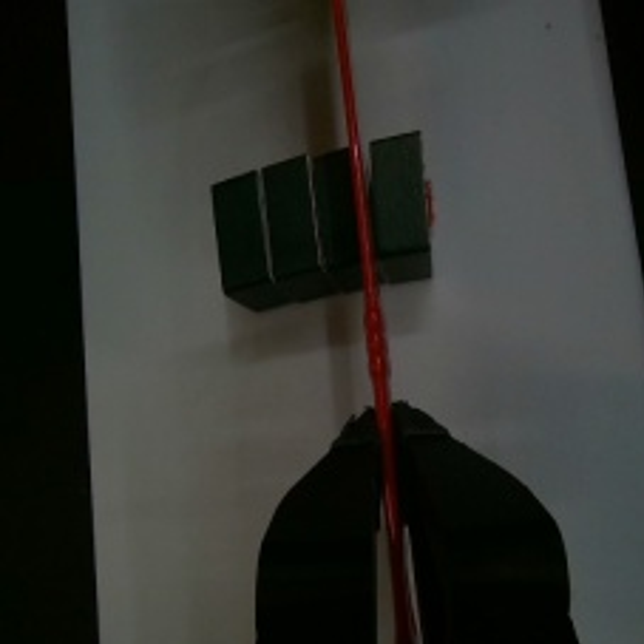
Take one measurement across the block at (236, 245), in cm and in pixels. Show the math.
Actual size: about 2.0 cm
Edges: (219, 250), (266, 239)
Size in pixels = sqrt((266 - 219)^2 + (250 - 239)^2) = 48 px
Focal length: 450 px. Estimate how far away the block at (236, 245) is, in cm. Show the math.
Distance = focal length * actual size / size in pixels = 450 * 2.0 / 48 = 18.8 cm
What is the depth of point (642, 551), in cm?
18.2
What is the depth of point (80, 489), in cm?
23.2
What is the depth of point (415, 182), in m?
0.17
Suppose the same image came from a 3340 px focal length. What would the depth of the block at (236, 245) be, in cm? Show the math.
Distance = focal length * actual size / size in pixels = 3340 * 2.0 / 48 = 139.2 cm
